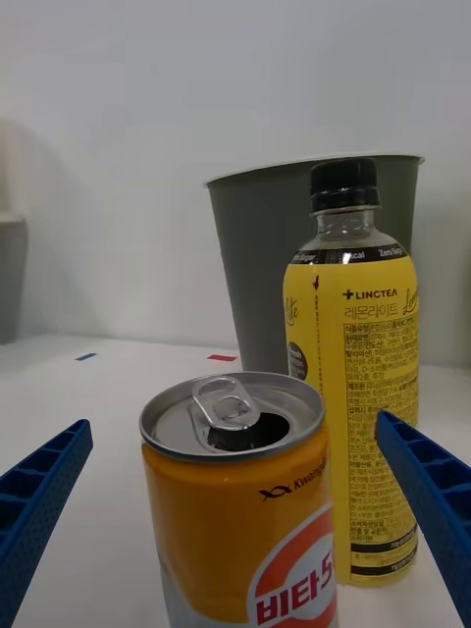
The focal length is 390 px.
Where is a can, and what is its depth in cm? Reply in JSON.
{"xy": [239, 511], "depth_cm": 8.6}
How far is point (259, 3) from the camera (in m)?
0.464
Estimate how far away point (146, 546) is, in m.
0.236
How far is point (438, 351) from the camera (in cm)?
46.3
